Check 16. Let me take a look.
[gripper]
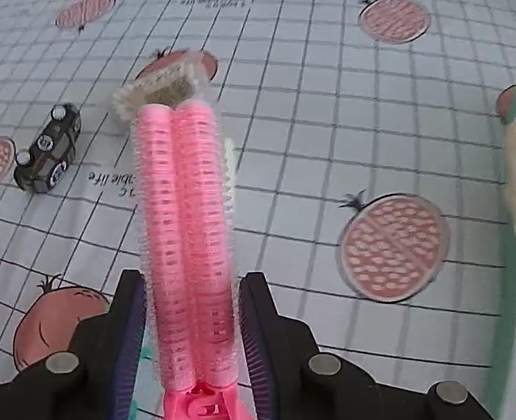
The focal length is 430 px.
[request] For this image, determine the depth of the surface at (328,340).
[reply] About 0.218 metres.
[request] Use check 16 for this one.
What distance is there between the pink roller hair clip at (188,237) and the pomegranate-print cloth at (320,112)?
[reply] About 0.204 metres.
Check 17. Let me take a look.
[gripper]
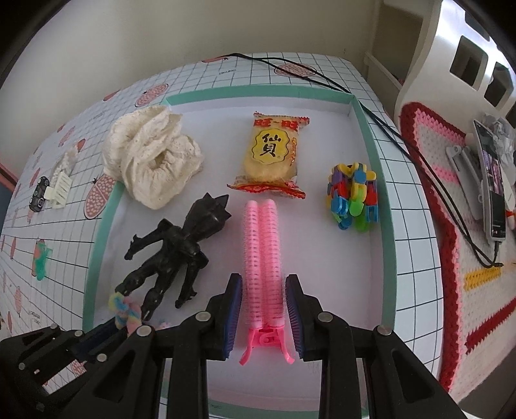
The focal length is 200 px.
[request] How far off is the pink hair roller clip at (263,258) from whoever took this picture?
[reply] About 0.120 metres.
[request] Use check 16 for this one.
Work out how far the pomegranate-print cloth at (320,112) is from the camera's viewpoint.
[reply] About 0.295 metres.
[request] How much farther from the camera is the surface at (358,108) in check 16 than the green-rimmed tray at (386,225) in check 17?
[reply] 0.174 metres.
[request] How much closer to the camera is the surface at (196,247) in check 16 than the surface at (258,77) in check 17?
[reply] 0.123 metres.
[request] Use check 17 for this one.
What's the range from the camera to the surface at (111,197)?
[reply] About 0.144 metres.
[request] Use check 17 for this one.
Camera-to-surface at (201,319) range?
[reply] About 0.077 metres.
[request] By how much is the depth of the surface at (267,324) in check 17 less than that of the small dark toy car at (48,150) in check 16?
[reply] 0.160 metres.
